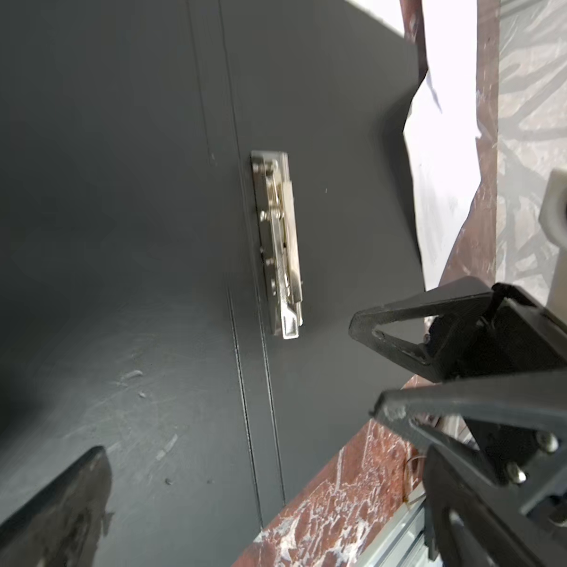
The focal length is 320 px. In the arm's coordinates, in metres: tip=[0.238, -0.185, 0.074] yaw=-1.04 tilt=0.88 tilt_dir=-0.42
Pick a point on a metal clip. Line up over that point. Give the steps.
Metal clip: at (269, 162)
Going straight down, the gripper lands at: (160, 407)
Offset right in the image ≈ 0.062 m
Offset up in the image ≈ 0.113 m
Image right, in the arm's axes = (cos(yaw), sin(yaw)) = (cos(-1.04), sin(-1.04)) = (0.506, -0.862)
Image up, in the arm's axes = (-sin(yaw), cos(yaw)) = (0.862, 0.506)
Move = offset right × image right + offset up × image up = 0.062 × (0.506, -0.862) + 0.113 × (0.862, 0.506) = (0.129, 0.004) m
Goal = tip + move = (0.238, -0.185) + (0.129, 0.004) = (0.367, -0.181) m
Length of the move = √(0.129² + 0.004²) = 0.129 m
Lined up before moving (within 0.02 m)? 0.129 ≥ 0.02, so no
